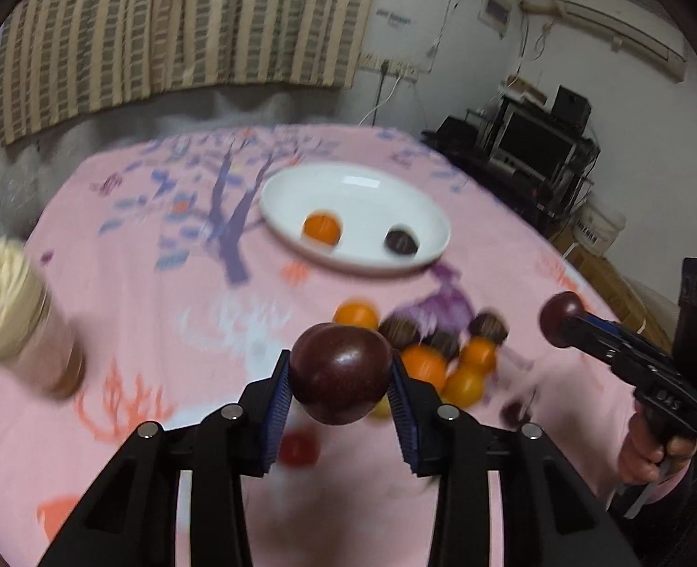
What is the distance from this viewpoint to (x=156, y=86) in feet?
1.925

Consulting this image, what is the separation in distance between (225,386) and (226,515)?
0.573 feet

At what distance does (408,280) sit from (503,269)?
0.574 ft

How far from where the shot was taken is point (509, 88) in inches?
42.34

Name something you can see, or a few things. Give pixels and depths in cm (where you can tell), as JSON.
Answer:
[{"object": "capped jar", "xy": [22, 317]}, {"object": "white plate", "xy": [418, 261], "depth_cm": 30.0}, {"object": "pink cloth", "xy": [157, 307], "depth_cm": 22.5}]

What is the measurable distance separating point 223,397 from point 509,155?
5.751 ft

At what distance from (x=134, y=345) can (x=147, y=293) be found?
0.203 feet

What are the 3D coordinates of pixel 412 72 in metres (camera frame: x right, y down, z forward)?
(0.316, -1.018, 1.087)

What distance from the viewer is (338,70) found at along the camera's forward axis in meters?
0.860

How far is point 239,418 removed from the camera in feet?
0.231

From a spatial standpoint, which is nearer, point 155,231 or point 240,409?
point 240,409

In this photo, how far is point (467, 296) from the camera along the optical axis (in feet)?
1.079

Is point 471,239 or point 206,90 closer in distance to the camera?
point 471,239

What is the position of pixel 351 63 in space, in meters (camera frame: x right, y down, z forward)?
(0.021, -0.825, 0.843)

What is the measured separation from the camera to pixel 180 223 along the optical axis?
1.035 ft

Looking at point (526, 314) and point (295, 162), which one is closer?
point (526, 314)

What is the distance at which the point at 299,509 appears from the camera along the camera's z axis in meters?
0.144

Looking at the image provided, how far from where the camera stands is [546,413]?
8.85 inches
